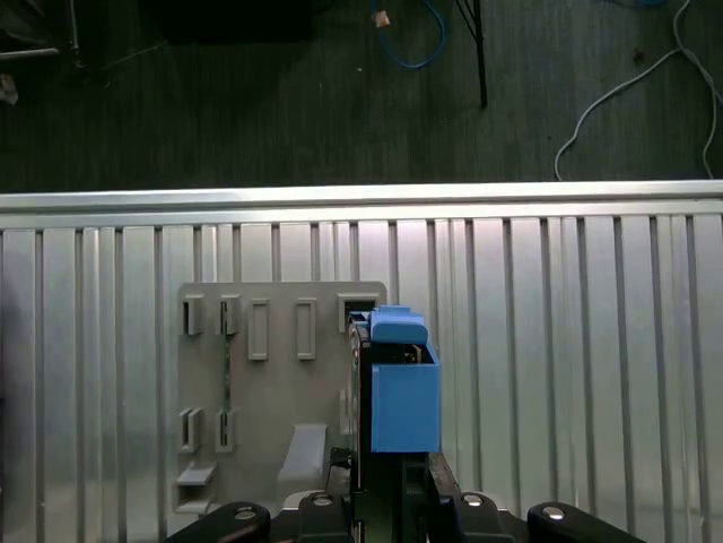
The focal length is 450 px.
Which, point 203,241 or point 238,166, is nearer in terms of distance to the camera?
point 203,241

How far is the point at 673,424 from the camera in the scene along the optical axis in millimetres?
463

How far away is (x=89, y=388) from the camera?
0.441 metres

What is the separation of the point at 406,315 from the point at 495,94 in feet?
4.391

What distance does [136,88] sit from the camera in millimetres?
1258

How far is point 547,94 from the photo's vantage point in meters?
1.312

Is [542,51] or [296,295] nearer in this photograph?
[296,295]

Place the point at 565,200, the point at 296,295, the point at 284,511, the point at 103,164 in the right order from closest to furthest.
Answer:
1. the point at 284,511
2. the point at 296,295
3. the point at 565,200
4. the point at 103,164

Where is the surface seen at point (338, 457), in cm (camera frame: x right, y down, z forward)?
(-0.7, 5.7, 14.0)

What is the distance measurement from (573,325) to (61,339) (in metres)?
0.520

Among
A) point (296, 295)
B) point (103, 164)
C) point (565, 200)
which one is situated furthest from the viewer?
point (103, 164)

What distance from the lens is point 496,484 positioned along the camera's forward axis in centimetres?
45.4

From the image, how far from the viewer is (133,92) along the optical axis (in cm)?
125.8

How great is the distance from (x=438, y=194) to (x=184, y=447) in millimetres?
348

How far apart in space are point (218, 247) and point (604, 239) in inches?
15.76

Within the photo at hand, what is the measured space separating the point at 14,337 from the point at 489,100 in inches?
49.73

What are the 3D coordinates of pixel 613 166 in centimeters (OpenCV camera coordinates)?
(74.7, -32.6, 131.3)

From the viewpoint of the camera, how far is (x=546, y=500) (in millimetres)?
455

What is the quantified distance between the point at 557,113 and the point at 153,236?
1250mm

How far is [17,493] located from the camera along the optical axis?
435mm

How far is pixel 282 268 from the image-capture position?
0.451 m

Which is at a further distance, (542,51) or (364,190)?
(542,51)

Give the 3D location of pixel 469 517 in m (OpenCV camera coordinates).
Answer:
(0.025, 0.055, 0.102)
